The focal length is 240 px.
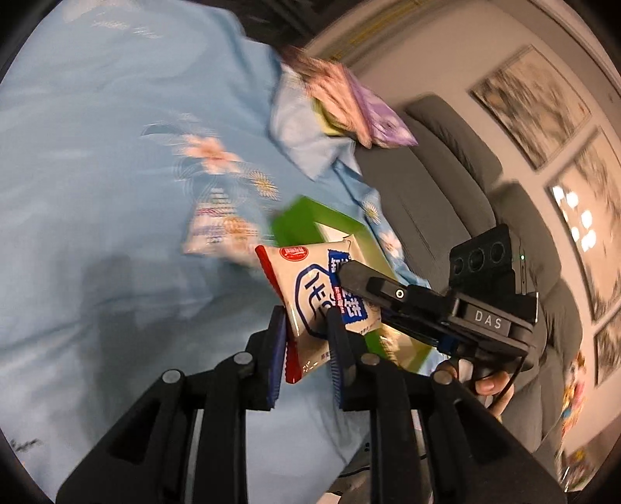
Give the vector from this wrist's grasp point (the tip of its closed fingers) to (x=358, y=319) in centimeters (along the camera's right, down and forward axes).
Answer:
(3.0, 0.6, 1.3)

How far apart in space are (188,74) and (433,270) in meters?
0.904

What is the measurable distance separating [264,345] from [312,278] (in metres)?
0.053

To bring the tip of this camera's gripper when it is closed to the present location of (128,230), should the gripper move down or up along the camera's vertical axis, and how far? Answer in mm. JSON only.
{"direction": "up", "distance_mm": 57}

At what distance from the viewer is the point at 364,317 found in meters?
0.148

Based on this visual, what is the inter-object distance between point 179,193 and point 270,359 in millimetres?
256

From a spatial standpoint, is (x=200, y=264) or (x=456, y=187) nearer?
(x=200, y=264)

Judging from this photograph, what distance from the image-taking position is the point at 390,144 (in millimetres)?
793

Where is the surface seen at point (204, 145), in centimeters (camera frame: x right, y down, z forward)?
(-18.0, -18.4, 34.7)

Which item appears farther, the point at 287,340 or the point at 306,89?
the point at 306,89

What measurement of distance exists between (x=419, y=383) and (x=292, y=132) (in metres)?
0.657

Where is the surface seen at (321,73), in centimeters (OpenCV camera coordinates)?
(3.4, -56.9, 59.7)

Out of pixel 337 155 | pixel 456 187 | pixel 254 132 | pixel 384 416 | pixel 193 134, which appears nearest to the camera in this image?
pixel 384 416

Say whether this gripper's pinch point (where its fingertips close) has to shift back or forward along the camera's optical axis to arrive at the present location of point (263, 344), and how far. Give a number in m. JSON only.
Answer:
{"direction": "back", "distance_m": 0.042}

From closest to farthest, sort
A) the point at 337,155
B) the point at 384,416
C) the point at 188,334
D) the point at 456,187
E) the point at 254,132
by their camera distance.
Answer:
the point at 384,416 → the point at 188,334 → the point at 254,132 → the point at 337,155 → the point at 456,187

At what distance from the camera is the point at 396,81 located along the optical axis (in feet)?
3.528

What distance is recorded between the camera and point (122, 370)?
11.6cm

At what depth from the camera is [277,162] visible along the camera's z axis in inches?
21.03

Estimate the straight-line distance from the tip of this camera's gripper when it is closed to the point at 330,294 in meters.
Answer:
0.017

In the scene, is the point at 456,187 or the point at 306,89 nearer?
the point at 306,89

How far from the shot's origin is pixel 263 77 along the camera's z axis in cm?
47.5

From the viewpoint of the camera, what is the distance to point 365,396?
0.063 m

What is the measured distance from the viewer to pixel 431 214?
79.2 cm

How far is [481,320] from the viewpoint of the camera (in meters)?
0.105

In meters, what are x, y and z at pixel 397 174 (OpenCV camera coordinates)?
(0.320, -0.293, 0.805)

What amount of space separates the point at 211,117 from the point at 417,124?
0.899 meters

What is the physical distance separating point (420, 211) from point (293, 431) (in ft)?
2.613
